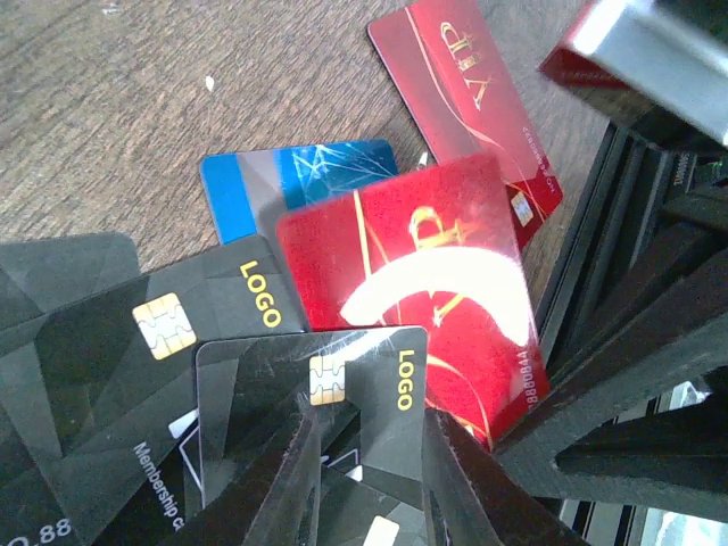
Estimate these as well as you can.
Were the photo printed and hung upside down on a wall, which of the blue card at (x=251, y=187) or the red credit card at (x=436, y=46) would be seen nearer the floor?
Answer:
The red credit card.
If I put my fingers on the right side of the red credit card at (x=436, y=46), from the camera's view, are they between the red credit card at (x=436, y=46) and the blue card at (x=251, y=187)?
Answer:
No.
After img = np.fliplr(img), which side of the blue card at (x=251, y=187) is the red credit card at (x=436, y=46) on, left or right?
Answer:
Left.
If y coordinates were measured upward from the bottom edge of the photo, which of the red credit card at (x=436, y=46) or the blue card at (x=251, y=187) would have the smaller y?
Answer:
The blue card.
